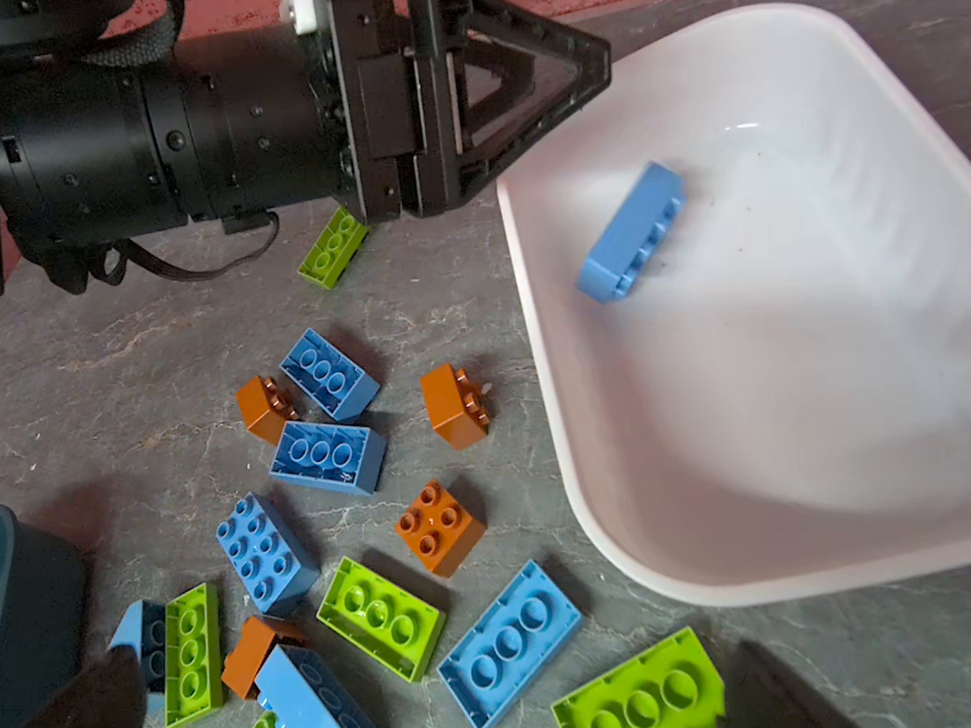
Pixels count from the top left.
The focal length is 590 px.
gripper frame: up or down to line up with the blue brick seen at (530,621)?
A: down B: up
A
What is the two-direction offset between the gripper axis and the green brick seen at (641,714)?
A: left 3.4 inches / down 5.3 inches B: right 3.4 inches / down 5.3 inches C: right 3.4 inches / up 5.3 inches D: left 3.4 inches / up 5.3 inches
B
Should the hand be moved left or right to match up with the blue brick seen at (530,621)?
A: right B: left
A
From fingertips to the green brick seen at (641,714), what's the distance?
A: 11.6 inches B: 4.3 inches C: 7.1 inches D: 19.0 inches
C
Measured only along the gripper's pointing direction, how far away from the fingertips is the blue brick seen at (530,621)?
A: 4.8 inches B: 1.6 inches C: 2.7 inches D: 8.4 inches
A
